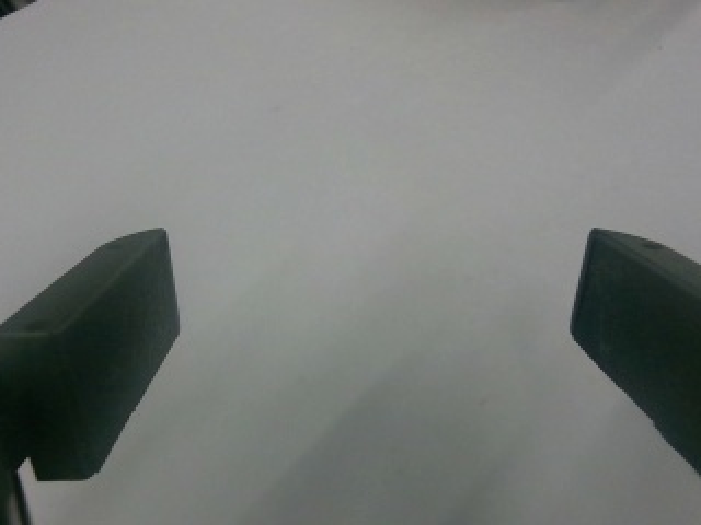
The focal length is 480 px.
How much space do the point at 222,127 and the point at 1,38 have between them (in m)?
0.221

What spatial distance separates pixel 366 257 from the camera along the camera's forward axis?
0.526ft

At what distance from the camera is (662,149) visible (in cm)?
16.7

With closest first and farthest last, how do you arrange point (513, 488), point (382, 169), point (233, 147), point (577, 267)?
point (513, 488) < point (577, 267) < point (382, 169) < point (233, 147)

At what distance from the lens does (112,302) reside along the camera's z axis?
74 millimetres

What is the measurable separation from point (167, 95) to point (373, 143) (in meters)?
0.117

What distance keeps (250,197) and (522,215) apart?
0.329ft

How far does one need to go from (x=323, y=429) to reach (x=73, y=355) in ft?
0.260

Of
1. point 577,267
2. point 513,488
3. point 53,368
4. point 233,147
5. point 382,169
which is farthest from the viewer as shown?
point 233,147

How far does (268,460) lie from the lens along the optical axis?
12.7 centimetres

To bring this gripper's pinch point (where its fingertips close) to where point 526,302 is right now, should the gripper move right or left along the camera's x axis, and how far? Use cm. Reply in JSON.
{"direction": "right", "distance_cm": 4.4}

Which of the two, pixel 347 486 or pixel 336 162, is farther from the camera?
pixel 336 162

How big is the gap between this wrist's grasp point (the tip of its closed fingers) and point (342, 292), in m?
0.044

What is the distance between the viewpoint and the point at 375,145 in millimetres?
191

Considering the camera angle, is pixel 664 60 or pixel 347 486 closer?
pixel 347 486

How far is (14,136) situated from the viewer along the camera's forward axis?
0.238 meters

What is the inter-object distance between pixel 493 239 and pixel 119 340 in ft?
0.389

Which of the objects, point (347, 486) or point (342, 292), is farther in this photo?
point (342, 292)

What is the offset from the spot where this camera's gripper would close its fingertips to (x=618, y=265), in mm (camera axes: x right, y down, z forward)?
(39, -1, -28)

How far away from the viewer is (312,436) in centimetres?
12.9

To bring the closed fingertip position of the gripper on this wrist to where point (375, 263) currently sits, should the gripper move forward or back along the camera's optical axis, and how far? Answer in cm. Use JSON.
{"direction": "forward", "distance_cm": 4.6}

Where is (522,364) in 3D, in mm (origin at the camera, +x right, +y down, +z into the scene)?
(47, 28, 131)

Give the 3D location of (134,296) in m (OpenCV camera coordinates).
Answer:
(-0.037, 0.006, 0.081)

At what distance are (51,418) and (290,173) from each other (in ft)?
0.456

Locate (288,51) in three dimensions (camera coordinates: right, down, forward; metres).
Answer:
(-0.032, -0.108, 0.242)

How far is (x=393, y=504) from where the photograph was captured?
0.116 metres

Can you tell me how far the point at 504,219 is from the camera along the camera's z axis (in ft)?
0.525
